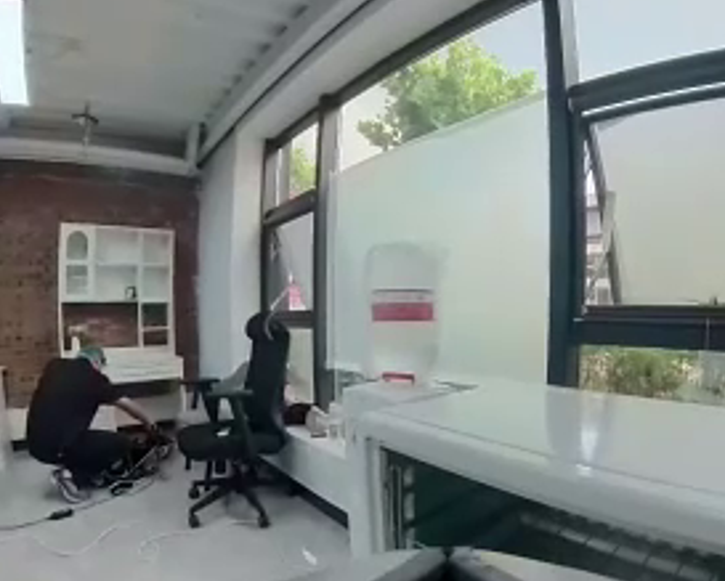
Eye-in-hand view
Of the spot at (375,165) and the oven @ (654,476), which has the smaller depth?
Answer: oven @ (654,476)
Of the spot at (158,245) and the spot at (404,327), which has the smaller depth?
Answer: spot at (404,327)
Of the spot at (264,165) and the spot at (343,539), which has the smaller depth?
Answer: spot at (343,539)
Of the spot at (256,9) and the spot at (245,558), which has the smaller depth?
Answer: spot at (245,558)
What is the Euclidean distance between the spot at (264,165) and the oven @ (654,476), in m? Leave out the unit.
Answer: 3.74
